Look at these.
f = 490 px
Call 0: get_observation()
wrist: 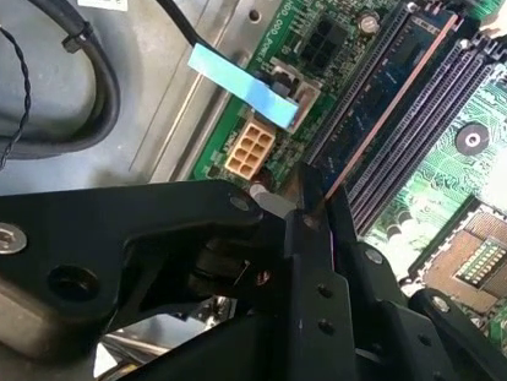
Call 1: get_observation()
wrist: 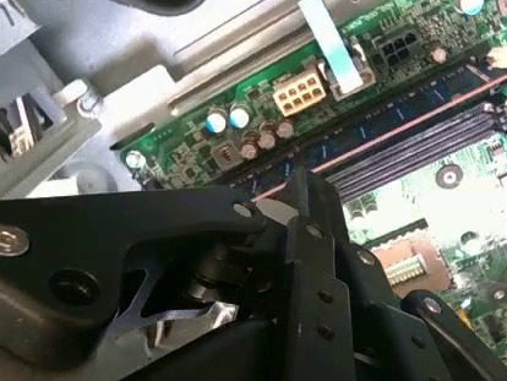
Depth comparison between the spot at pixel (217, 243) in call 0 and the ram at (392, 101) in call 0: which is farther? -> the ram at (392, 101) in call 0
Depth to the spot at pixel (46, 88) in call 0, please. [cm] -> about 18.5 cm
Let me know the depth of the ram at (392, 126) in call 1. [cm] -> about 18.4 cm
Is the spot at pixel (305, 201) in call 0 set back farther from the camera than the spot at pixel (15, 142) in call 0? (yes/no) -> no
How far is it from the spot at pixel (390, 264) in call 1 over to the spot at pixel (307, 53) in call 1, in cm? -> about 11.0 cm
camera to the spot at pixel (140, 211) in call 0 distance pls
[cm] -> about 9.3 cm
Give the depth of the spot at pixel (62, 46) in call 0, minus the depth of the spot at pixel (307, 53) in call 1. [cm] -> -2.8 cm
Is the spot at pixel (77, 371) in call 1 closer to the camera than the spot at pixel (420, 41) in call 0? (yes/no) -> yes
